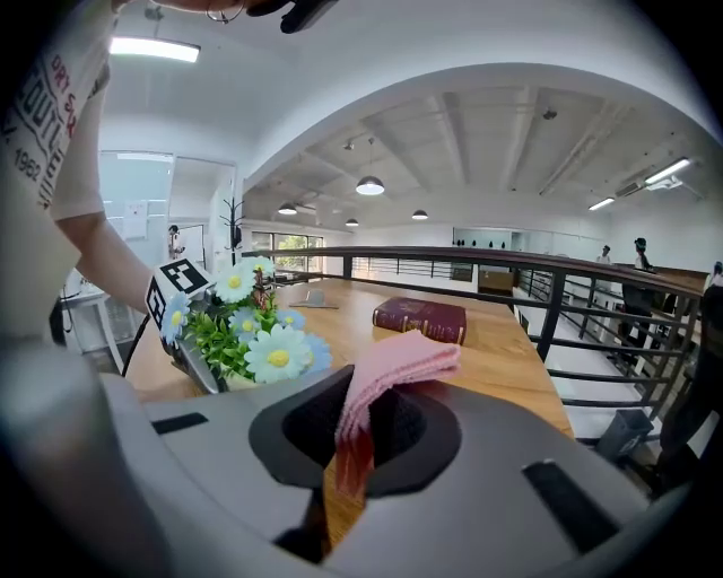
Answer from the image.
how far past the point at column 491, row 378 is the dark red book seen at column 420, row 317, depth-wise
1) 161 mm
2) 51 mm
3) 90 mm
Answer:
1
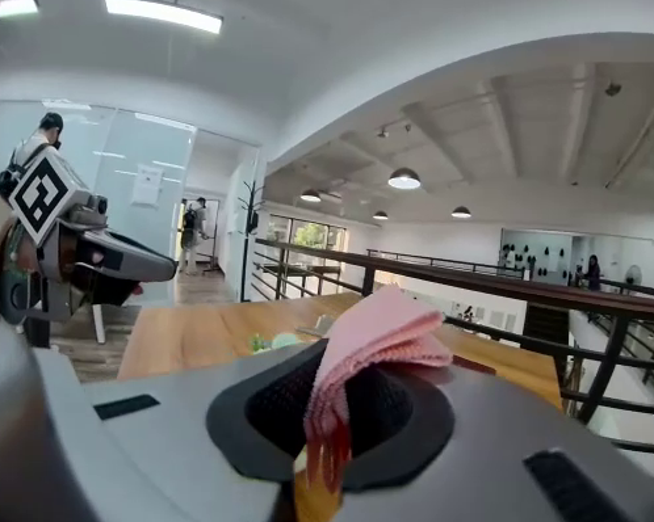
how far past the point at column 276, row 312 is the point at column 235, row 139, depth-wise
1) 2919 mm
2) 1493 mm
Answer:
2
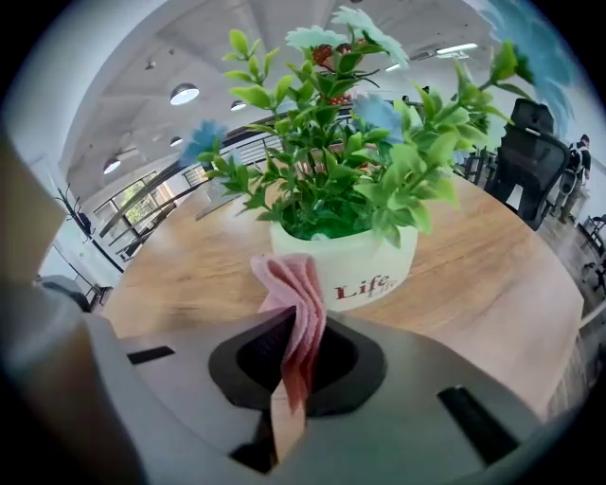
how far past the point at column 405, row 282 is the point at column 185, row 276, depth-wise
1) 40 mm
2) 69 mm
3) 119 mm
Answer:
2
